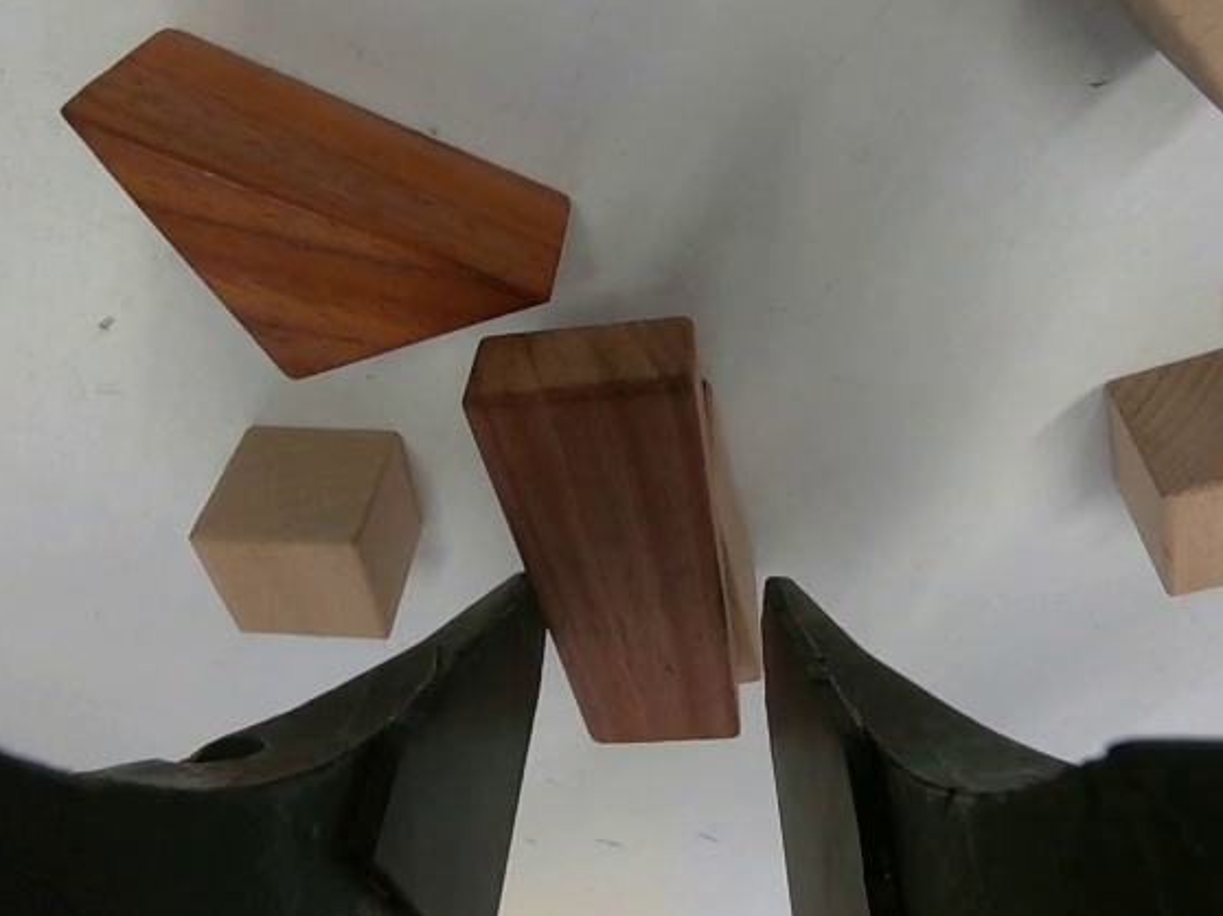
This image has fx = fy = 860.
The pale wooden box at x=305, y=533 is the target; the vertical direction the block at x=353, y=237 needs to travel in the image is down.
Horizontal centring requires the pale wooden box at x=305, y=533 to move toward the right.
